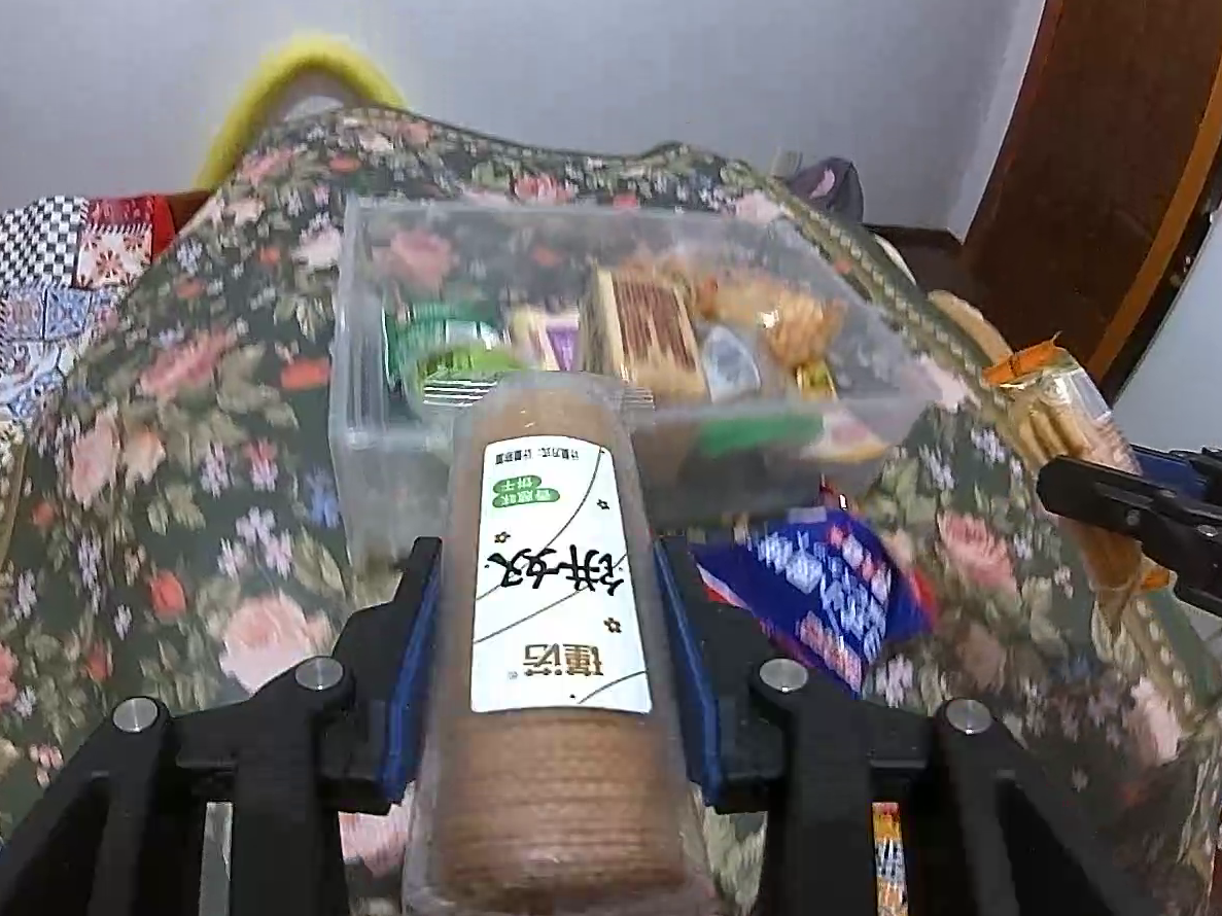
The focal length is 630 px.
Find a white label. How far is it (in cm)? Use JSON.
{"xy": [556, 622], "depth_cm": 8.8}
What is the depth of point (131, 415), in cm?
27.3
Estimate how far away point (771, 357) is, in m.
0.265
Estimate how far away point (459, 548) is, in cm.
10.5
